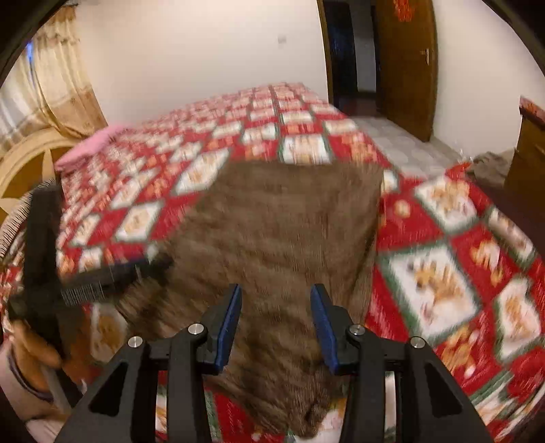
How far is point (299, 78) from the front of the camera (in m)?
1.81

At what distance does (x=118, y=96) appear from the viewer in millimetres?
1515

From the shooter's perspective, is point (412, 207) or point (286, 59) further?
point (286, 59)

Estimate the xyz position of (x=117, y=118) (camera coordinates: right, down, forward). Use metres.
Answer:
(-1.855, -1.404, 1.697)

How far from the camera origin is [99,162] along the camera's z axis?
2.410ft

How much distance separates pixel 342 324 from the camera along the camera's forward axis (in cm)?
8.1

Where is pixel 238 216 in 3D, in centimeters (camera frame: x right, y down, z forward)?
(-3.4, -2.0, 20.7)

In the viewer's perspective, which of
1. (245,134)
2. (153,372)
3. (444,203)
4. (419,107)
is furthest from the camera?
(419,107)

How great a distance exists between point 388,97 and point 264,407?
9.947 feet

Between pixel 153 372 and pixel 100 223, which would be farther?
pixel 100 223

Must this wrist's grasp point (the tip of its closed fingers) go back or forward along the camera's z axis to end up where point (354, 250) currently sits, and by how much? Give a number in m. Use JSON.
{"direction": "forward", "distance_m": 0.033}

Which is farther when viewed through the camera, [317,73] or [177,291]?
[317,73]

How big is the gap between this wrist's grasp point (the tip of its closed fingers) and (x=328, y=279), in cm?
4.7

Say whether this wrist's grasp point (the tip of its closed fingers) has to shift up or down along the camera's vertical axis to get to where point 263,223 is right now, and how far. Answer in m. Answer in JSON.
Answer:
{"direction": "up", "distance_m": 0.048}

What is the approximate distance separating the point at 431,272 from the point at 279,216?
5.99 inches

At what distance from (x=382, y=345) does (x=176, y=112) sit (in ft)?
4.58

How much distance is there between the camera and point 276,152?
0.37m

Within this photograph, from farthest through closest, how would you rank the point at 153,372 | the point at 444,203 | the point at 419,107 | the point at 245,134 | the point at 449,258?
1. the point at 419,107
2. the point at 245,134
3. the point at 444,203
4. the point at 449,258
5. the point at 153,372

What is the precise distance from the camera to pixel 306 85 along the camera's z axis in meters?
1.88

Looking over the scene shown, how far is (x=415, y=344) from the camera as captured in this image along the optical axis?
0.06 meters

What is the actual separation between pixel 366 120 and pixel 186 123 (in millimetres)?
2348

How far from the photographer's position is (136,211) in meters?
0.33

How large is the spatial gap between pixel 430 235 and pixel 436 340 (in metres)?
0.11

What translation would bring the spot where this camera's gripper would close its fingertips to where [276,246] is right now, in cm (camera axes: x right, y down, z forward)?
(0.2, -2.8, 4.9)

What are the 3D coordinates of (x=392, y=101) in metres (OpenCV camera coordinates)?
(1.493, -1.669, 1.893)

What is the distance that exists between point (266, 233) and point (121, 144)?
1177 millimetres

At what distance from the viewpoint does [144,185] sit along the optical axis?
39.9 cm
